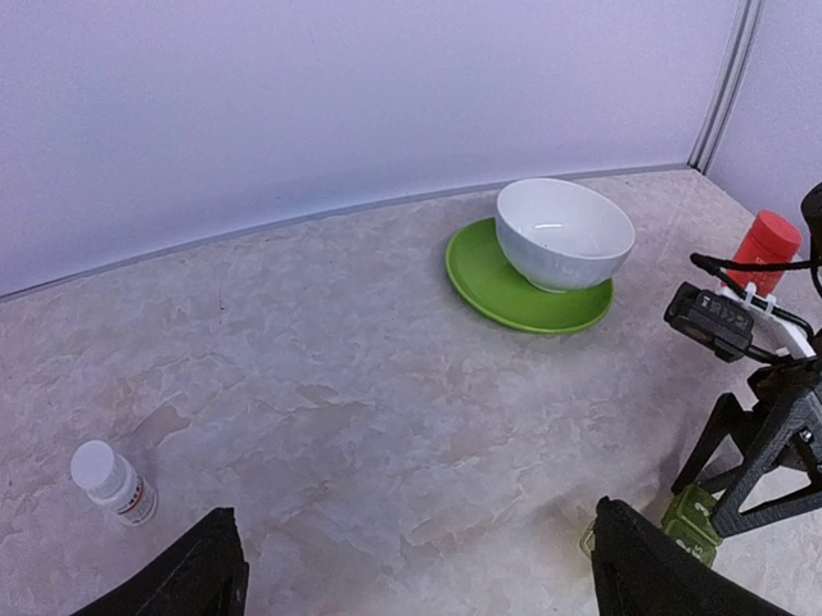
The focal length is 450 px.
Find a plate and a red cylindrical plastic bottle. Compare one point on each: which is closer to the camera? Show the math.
Plate: at (483, 276), depth ≈ 38.0 cm
Red cylindrical plastic bottle: at (772, 240), depth ≈ 30.8 cm
Depths: 30.8 < 38.0
Closer: red cylindrical plastic bottle
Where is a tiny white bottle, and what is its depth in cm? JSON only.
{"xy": [104, 474], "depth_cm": 18.6}
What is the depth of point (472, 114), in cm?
47.3
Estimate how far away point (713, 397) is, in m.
0.312
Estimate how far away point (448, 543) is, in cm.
23.4
